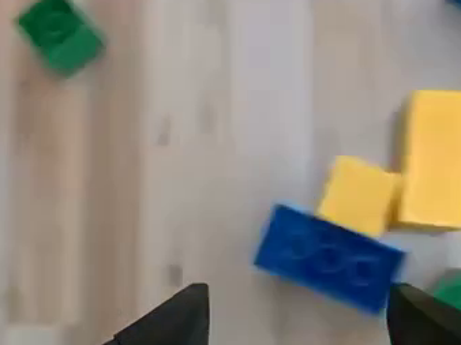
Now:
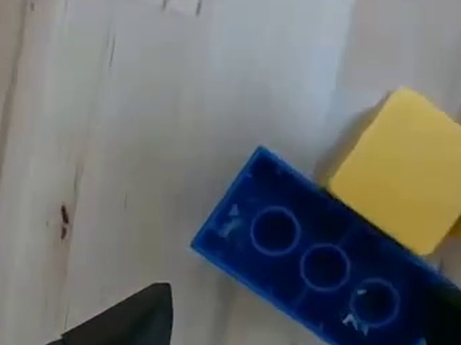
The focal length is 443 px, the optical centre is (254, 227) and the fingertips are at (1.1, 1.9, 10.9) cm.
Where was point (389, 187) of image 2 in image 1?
[348, 207]
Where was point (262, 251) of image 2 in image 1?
[292, 257]
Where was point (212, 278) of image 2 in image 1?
[267, 284]
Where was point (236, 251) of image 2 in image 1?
[278, 261]
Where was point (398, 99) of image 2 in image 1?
[341, 163]
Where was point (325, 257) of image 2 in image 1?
[327, 252]
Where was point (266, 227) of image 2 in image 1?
[292, 244]
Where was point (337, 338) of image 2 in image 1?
[347, 295]
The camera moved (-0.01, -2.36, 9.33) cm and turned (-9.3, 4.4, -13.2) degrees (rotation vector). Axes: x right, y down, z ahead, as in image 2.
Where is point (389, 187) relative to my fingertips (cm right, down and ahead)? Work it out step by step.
Same point in image 1: (348, 207)
Lens distortion: small
Corrected for the turn = (348, 207) rotated by (9.3, -4.4, 13.2) degrees = (325, 154)
Disparity in x = 325 - 389 = -64 px
Pixels from centre = 325 - 254 = 71 px
Depth = (focal length * move right - pixels from centre * move ahead) / disparity = (443 * (-0.01) - 71 * 9.33) / (-64) = (-4.43 - 662.43) / (-64) = -666.86 / (-64) = 10.4 cm
Right of the camera = (x - centre x) * depth / focal length = (389 - 254) * 10.4 / 443 = 3.2 cm
Down from the camera = (y - centre y) * depth / focal length = (187 - 227) * 10.4 / 443 = -0.9 cm
From the fingertips = (right, down, depth) - fingertips = (3.2, -0.9, 10.4) - (1.1, 1.9, 10.9) = (2.1, -2.8, -0.5) cm
Between the fingers? no
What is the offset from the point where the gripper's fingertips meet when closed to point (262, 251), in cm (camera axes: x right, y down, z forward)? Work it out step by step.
Same point in image 1: (292, 257)
Lens distortion: small
Corrected for the turn = (292, 257) rotated by (9.3, -4.4, 13.2) degrees = (259, 190)
Disparity in y = 190 - 251 = -61 px
Pixels from centre = 190 - 227 = -37 px
Depth = (focal length * move down - pixels from centre * move ahead) / disparity = (443 * (-2.36) - (-37) * 9.33) / (-61) = (-1045.48 - (-345.21)) / (-61) = -700.27 / (-61) = 11.5 cm
Right of the camera = (x - centre x) * depth / focal length = (262 - 254) * 11.5 / 443 = 0.2 cm
Down from the camera = (y - centre y) * depth / focal length = (251 - 227) * 11.5 / 443 = 0.6 cm
From the fingertips = (right, down, depth) - fingertips = (0.2, 0.6, 11.5) - (1.1, 1.9, 10.9) = (-0.9, -1.3, 0.6) cm
Between the fingers? maybe
